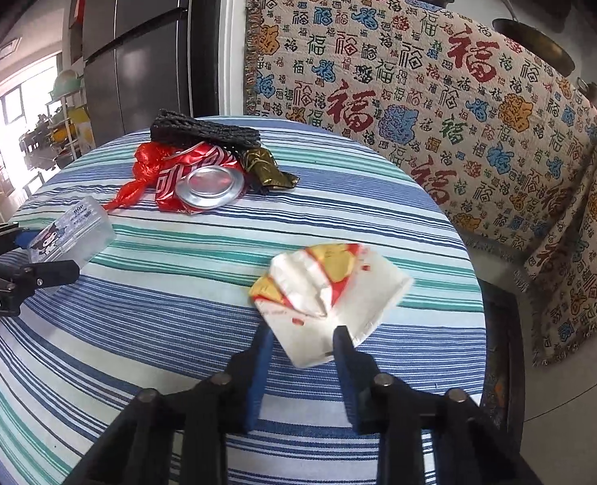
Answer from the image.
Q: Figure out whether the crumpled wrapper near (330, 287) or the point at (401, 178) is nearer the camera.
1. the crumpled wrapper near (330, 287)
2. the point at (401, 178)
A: 1.
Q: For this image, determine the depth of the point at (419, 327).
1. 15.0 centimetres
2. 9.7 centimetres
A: 1.
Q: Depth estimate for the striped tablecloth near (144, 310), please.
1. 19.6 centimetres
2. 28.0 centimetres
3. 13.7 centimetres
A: 3.
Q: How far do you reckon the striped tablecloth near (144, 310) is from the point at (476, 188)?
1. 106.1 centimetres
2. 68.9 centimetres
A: 2.
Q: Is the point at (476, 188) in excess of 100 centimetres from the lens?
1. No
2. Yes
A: 1.
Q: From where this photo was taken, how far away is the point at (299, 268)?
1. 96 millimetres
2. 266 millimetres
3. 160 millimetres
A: 3.
